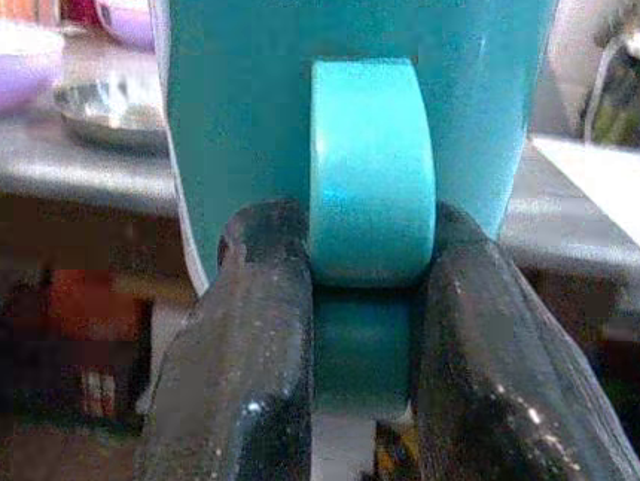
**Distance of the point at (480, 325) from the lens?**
The depth is 6.6 cm.

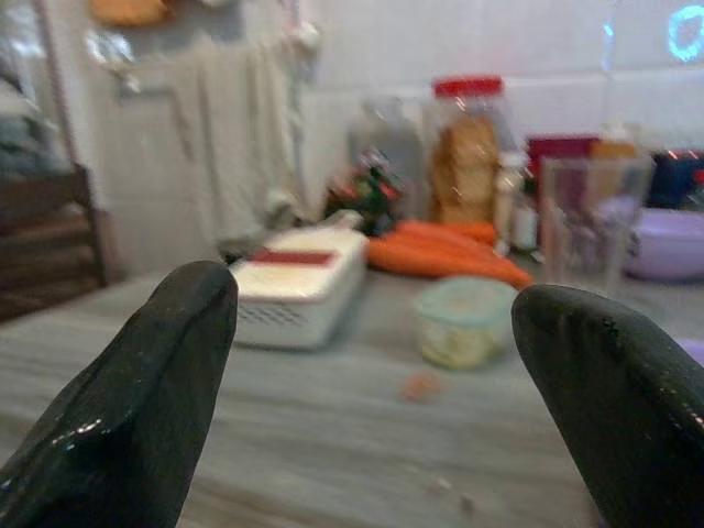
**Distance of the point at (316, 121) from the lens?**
The depth is 87.2 cm.

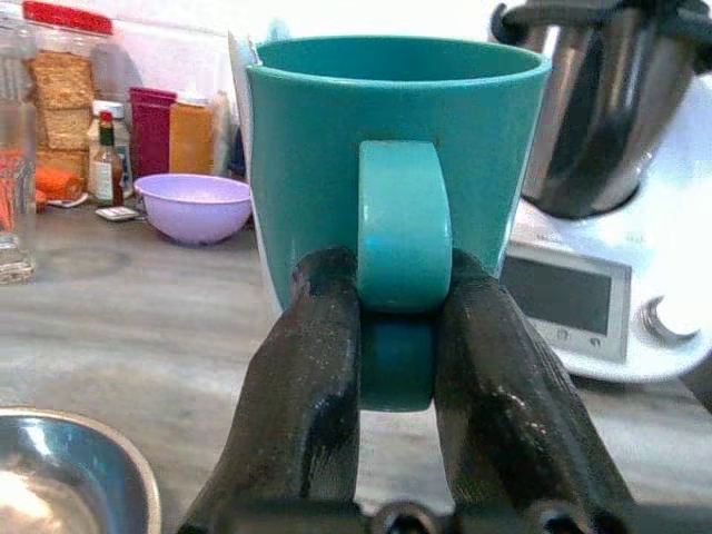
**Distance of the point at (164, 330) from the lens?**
The depth is 35.5 cm.

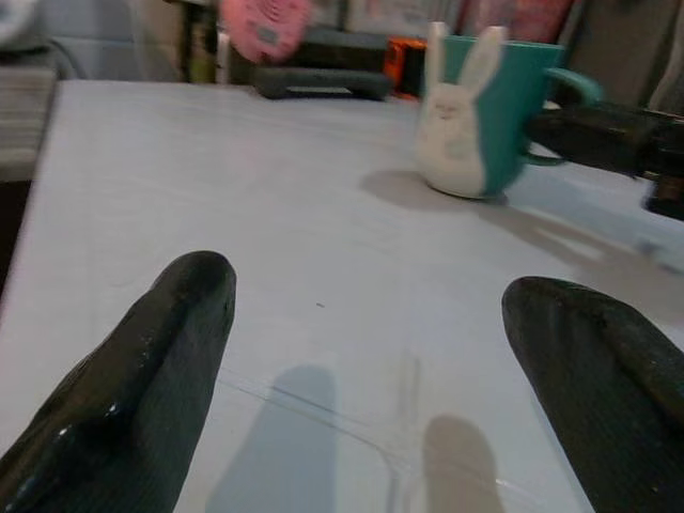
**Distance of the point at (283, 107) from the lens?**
The depth is 51.6 cm.

